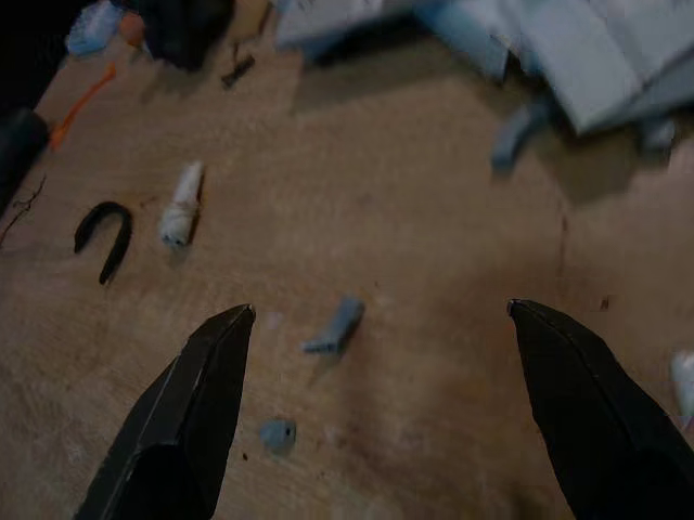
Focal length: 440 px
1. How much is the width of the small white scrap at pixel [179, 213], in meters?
about 0.018 m
